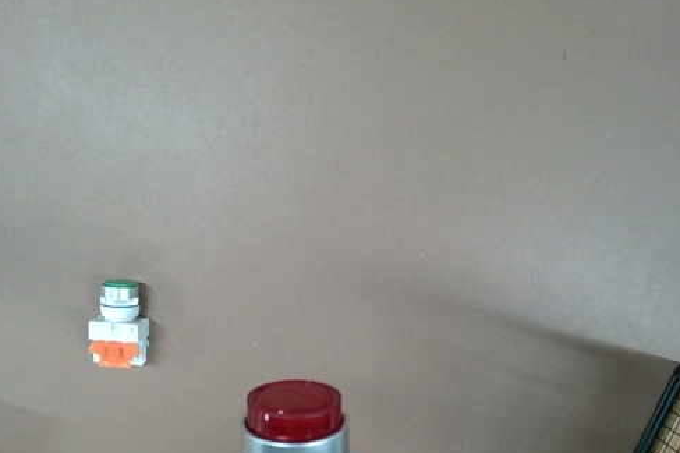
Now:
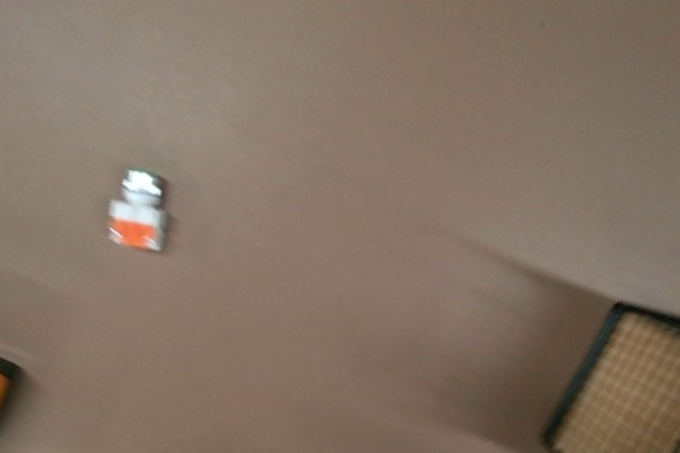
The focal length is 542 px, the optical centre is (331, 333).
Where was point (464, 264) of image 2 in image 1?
[496, 340]
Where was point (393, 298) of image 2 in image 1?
[417, 387]
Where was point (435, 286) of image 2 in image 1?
[464, 368]
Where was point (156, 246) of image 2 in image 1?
[140, 361]
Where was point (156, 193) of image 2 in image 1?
[135, 303]
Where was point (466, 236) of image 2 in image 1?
[495, 309]
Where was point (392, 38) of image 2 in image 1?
[386, 94]
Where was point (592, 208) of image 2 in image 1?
[644, 260]
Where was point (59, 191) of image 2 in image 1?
[30, 309]
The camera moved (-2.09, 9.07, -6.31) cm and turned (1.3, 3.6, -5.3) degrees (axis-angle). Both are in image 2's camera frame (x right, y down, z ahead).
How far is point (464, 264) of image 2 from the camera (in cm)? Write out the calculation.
Match in image 1: (496, 340)
Lens distortion: small
Corrected for the turn = (496, 340) rotated by (-1.3, -3.6, 5.3) degrees = (458, 365)
Disparity in y = 365 - 264 = 101 px
Pixels from centre = 365 - 333 = 32 px
Depth = (focal length * move down - pixels from centre * move ahead) / disparity = (542 * 9.07 - 32 * (-6.31)) / 101 = (4915.94 - (-201.92)) / 101 = 5117.86 / 101 = 50.7 cm
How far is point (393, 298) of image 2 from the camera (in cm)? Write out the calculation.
Match in image 1: (417, 387)
Lens distortion: small
Corrected for the turn = (417, 387) rotated by (-1.3, -3.6, 5.3) degrees = (377, 405)
Disparity in y = 405 - 298 = 107 px
Pixels from centre = 405 - 333 = 72 px
Depth = (focal length * move down - pixels from centre * move ahead) / disparity = (542 * 9.07 - 72 * (-6.31)) / 107 = (4915.94 - (-454.32)) / 107 = 5370.26 / 107 = 50.2 cm
